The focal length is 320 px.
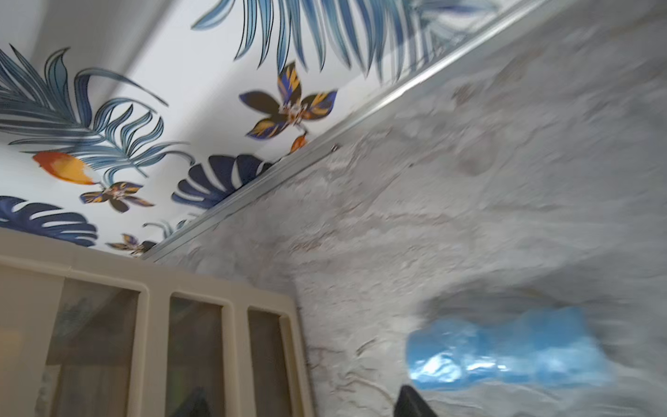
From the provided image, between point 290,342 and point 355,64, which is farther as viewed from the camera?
point 355,64

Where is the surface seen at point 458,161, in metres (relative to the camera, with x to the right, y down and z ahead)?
(0.107, -0.037, 0.287)

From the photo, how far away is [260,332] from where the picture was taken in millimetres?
292

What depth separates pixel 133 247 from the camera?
66.4cm

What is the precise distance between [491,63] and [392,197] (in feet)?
0.45

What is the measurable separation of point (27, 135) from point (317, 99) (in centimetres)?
40.2

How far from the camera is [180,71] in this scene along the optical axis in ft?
1.20

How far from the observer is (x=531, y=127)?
26.1 cm

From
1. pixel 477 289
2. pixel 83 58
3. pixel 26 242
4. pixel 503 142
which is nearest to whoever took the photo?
pixel 26 242

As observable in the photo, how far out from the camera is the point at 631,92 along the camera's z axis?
230 mm

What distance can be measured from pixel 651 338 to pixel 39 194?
2.449 feet

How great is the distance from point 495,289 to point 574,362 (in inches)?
2.76

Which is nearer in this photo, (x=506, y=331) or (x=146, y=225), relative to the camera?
(x=506, y=331)

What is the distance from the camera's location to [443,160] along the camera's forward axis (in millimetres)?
296

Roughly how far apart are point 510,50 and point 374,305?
239 mm

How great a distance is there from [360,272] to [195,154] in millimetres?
326

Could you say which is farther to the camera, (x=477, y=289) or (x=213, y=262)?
(x=213, y=262)

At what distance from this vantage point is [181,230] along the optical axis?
59.6cm

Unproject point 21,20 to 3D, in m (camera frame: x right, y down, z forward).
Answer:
(-0.311, -0.174, 0.294)

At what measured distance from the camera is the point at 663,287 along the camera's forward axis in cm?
19.0

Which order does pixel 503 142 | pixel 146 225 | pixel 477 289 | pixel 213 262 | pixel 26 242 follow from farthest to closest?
pixel 146 225
pixel 213 262
pixel 503 142
pixel 477 289
pixel 26 242

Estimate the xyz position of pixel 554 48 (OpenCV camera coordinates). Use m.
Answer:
(0.171, -0.116, 0.271)

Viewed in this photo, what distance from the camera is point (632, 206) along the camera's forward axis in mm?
210
